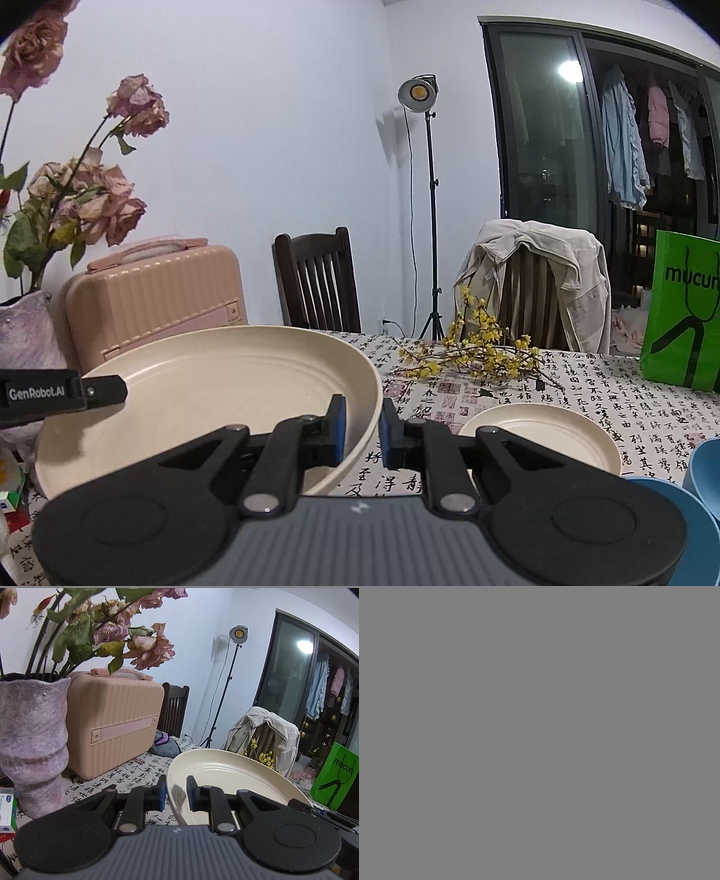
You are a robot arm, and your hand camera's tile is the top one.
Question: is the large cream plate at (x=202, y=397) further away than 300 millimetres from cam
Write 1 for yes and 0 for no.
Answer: 0

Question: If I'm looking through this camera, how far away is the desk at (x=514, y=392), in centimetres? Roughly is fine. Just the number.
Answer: 49

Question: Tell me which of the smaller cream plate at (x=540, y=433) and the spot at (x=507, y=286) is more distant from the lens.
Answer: spot at (x=507, y=286)

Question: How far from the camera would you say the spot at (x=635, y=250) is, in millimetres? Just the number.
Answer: 2219

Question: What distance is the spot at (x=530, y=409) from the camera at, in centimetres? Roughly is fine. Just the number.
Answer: 40

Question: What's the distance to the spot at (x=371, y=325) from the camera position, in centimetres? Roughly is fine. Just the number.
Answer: 164

